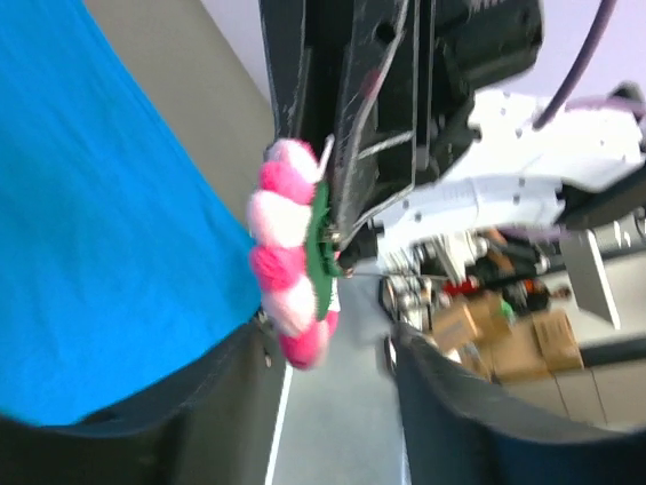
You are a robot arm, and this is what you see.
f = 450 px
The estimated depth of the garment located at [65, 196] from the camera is thirty-three centimetres.
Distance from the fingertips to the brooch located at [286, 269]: five centimetres.
